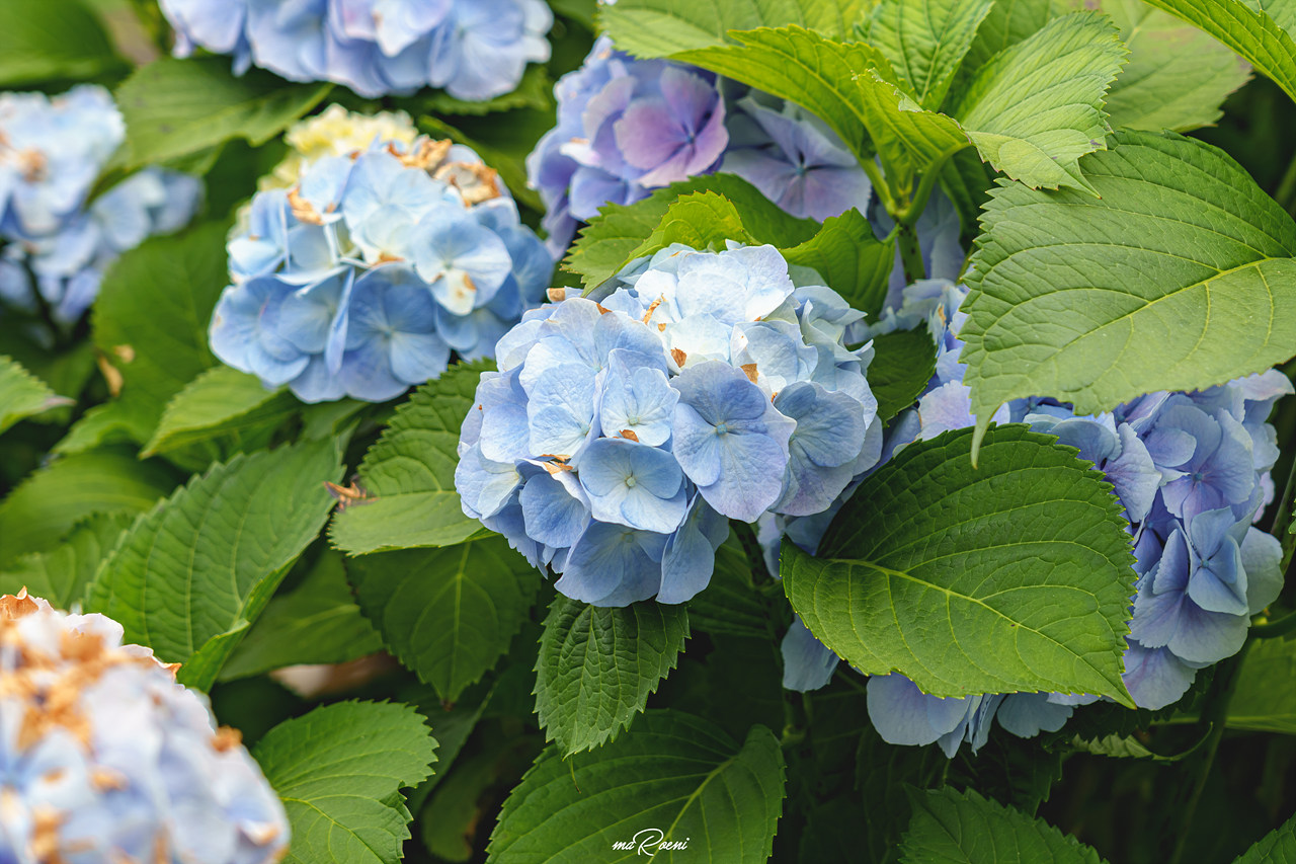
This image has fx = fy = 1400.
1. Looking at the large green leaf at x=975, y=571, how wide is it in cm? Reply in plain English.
The estimated width of the large green leaf at x=975, y=571 is 8.8 cm.
